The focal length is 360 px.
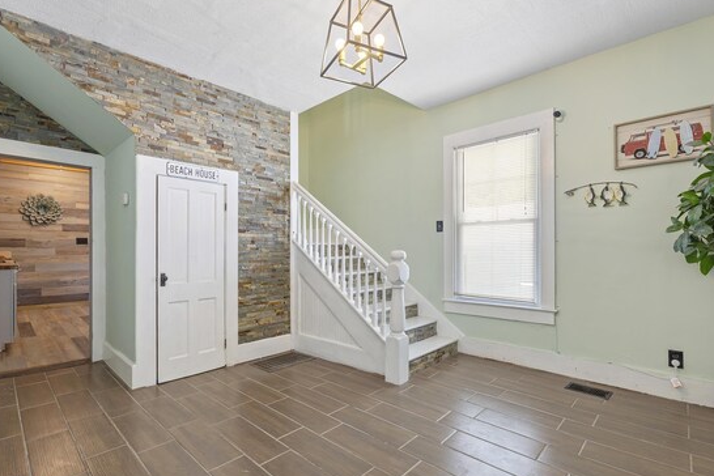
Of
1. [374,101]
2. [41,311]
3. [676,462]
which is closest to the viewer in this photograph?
[676,462]

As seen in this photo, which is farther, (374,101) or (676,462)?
(374,101)

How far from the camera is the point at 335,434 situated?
91.6 inches

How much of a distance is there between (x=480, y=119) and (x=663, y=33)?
1573mm

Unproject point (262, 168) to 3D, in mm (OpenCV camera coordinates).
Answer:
(-1055, -775, 4094)

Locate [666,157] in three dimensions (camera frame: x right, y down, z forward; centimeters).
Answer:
(248, -64, 288)

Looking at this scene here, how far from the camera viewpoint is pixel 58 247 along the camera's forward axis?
733 cm

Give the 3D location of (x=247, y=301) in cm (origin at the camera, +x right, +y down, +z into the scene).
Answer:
(-118, 69, 393)

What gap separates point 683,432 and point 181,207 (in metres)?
4.27

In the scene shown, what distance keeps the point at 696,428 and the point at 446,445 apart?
173cm

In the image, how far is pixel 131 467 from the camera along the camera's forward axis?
201cm

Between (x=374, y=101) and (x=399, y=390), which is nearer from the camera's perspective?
(x=399, y=390)

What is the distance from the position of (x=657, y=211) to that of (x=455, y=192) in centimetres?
181

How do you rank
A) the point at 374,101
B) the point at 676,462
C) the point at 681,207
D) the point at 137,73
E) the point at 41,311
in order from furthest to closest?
the point at 41,311
the point at 374,101
the point at 137,73
the point at 681,207
the point at 676,462

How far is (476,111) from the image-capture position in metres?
4.00

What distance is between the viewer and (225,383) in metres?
3.26

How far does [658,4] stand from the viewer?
2630mm

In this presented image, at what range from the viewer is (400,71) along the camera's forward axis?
11.5 ft

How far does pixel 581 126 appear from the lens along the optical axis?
10.9 ft

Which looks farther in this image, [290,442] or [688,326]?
[688,326]

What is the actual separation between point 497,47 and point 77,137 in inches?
166

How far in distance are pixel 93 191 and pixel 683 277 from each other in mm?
5552

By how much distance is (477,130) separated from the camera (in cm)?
396
